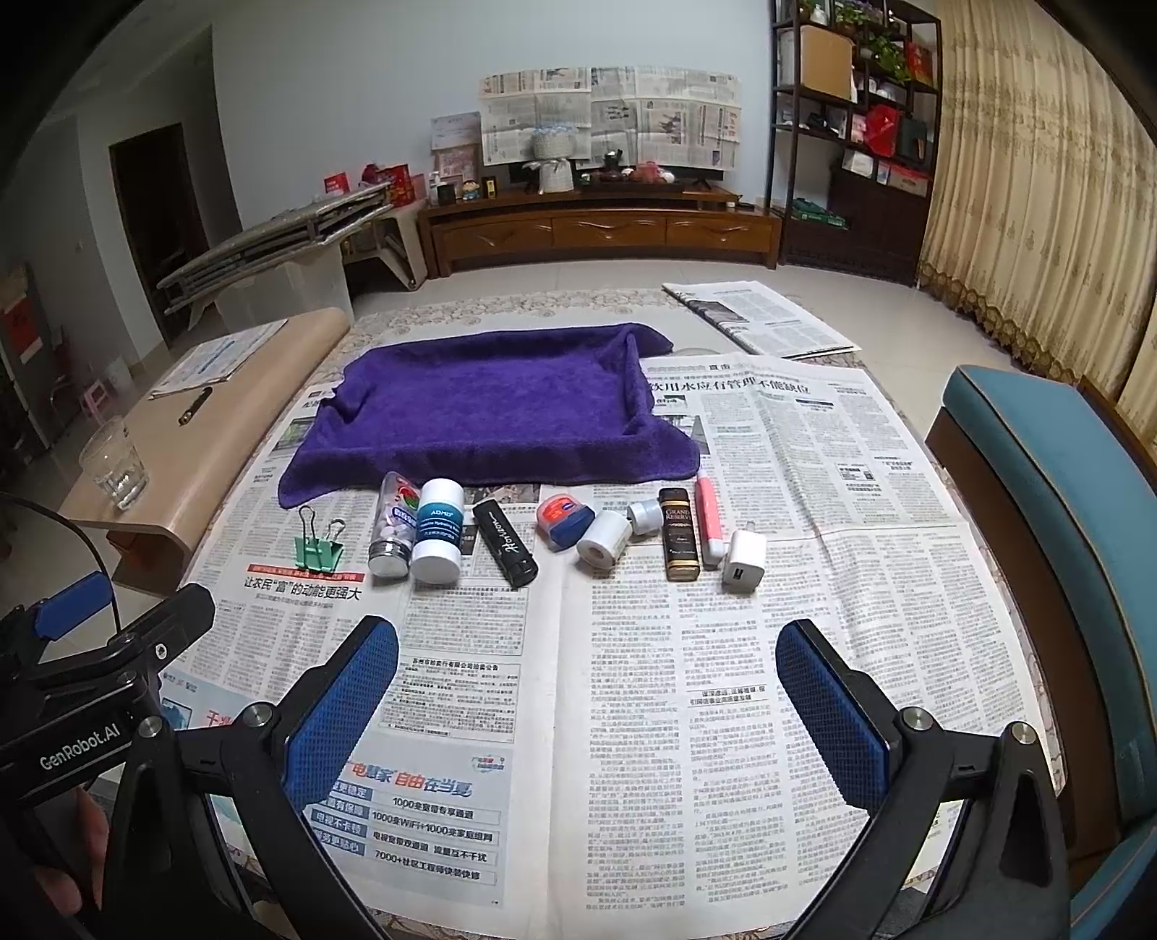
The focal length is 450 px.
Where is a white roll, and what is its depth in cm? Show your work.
Location: (600, 547)
Edges: (588, 563), (623, 515)
Apparent size = √((623 − 588)² + (563 − 515)²) = 59 px
Physical size ≈ 4.1 cm
Depth = focal length × physical size / apparent size = 450 × 4.1 / 59 = 31.3 cm
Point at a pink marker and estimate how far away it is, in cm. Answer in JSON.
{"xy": [713, 543], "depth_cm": 30.0}
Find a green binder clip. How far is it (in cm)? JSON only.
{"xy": [319, 556], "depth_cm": 31.9}
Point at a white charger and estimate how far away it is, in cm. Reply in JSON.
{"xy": [745, 566], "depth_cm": 27.6}
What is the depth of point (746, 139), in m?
1.760
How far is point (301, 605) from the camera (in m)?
0.291
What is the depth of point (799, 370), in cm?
48.0
